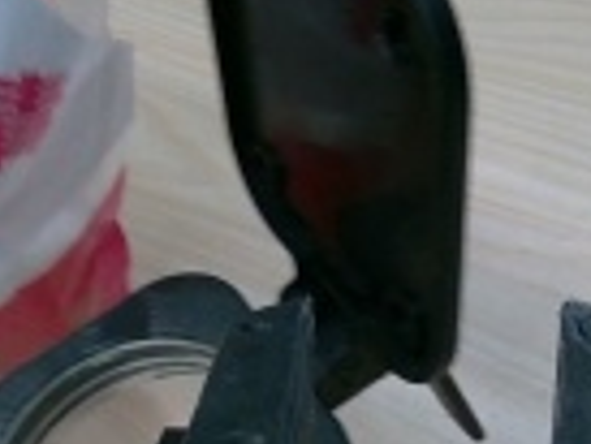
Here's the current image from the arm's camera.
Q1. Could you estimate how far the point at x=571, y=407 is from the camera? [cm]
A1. Roughly 9.6 centimeters

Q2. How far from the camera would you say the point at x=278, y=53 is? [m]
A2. Roughly 0.157 meters

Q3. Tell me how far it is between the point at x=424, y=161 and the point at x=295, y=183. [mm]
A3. Roughly 54 millimeters

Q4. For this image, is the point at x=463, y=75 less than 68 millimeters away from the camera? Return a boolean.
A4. False

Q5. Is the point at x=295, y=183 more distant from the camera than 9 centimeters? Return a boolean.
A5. True

